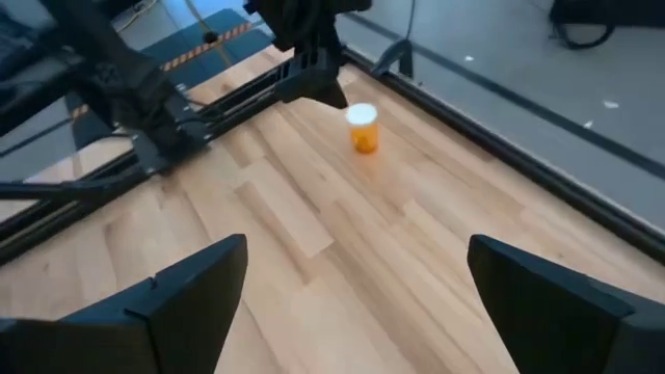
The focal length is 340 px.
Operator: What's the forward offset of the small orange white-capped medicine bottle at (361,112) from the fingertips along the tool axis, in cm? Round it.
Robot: It's 40 centimeters.
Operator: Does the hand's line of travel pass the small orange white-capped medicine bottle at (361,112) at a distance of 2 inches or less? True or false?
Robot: true
